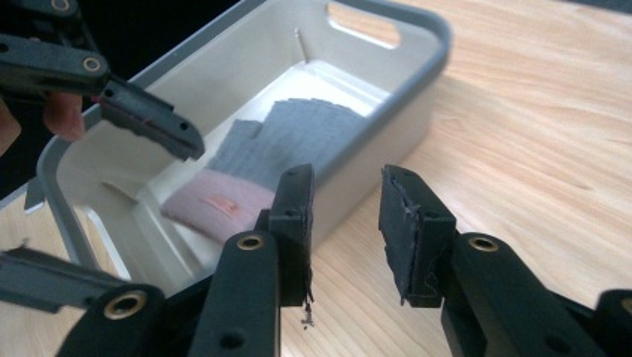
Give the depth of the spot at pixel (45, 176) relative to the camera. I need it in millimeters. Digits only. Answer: 230
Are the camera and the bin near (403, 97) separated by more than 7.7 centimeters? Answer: yes
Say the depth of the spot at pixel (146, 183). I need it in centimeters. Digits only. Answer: 31.2
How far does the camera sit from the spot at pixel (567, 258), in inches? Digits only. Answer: 7.9
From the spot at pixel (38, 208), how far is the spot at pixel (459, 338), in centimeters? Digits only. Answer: 41.4
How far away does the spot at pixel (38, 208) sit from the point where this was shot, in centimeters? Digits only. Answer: 33.3
